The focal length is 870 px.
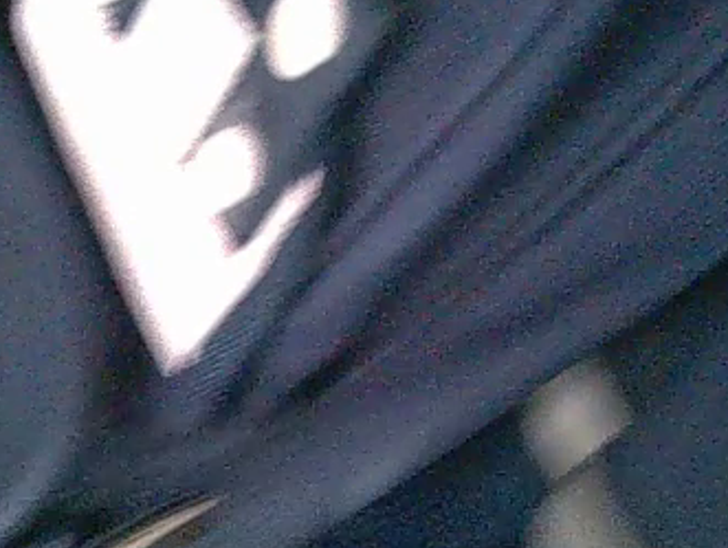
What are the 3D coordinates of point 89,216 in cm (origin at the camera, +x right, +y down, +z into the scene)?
(-6.2, -1.3, 19.0)

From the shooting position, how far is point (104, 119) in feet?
0.600

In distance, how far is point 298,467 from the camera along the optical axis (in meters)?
0.152

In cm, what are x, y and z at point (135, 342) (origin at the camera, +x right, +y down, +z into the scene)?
(-4.9, 1.5, 18.3)

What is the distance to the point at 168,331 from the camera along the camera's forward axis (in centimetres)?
17.3

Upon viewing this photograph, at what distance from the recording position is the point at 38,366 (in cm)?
18.9

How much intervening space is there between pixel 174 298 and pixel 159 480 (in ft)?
0.127

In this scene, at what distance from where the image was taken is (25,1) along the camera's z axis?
8.01 inches

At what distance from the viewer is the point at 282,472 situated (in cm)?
15.4

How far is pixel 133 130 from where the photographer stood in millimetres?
176

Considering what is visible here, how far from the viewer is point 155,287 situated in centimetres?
17.5

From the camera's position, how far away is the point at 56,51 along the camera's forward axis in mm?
194

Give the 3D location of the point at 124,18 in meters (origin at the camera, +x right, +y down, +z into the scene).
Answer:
(-0.049, -0.052, 0.175)
